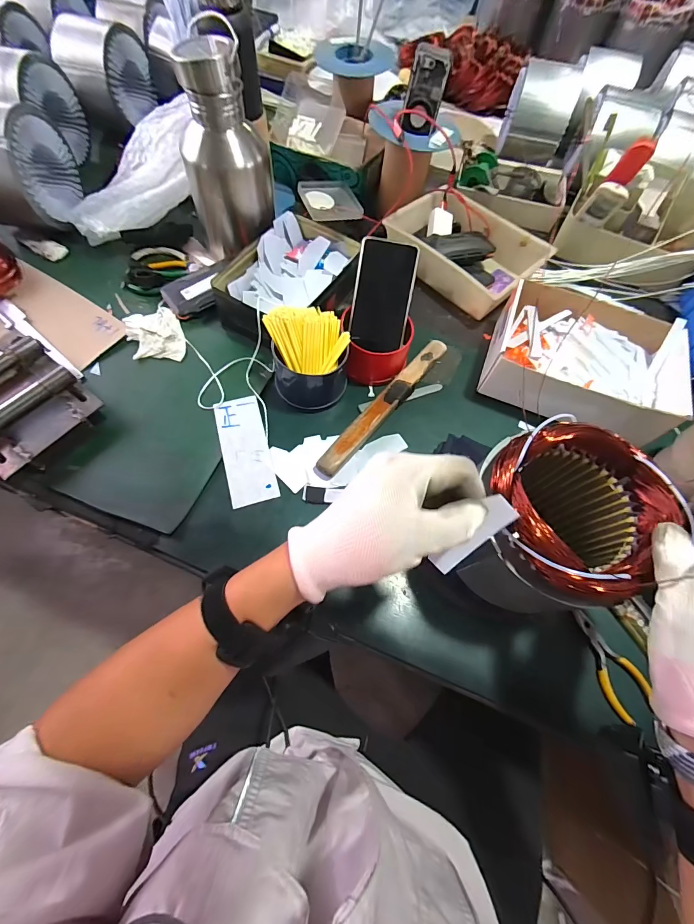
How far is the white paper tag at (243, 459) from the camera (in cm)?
46.5
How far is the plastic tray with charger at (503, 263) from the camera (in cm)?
62.3
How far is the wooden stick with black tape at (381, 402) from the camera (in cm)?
49.3
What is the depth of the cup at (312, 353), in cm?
47.4
